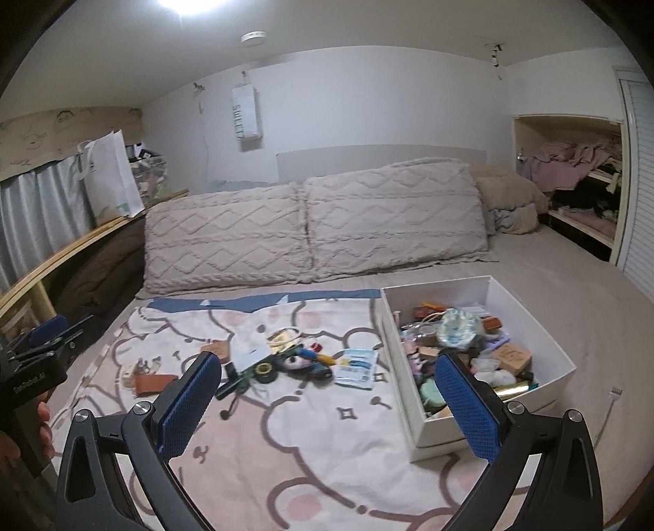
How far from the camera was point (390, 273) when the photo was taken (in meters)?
0.804

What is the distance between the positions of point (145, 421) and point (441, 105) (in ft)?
4.961

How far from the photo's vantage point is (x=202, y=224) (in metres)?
0.818

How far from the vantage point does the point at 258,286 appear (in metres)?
0.824

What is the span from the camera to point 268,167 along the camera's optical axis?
3.922ft

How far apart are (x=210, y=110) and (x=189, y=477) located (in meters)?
1.511

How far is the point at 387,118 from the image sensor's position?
1.062 m

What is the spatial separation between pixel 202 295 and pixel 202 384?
2.608 feet

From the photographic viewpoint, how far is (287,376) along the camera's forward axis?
455 mm

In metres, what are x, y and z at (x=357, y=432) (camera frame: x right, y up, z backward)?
(0.042, -0.228, -0.332)

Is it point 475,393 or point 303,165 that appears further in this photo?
point 303,165

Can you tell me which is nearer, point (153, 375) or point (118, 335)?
point (153, 375)

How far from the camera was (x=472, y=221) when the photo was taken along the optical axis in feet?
2.632

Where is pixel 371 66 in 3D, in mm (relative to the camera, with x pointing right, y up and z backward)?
(214, 1094, -920)

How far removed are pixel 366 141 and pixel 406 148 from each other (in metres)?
0.213

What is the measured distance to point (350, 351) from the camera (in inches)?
19.34

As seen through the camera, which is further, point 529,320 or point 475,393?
point 529,320
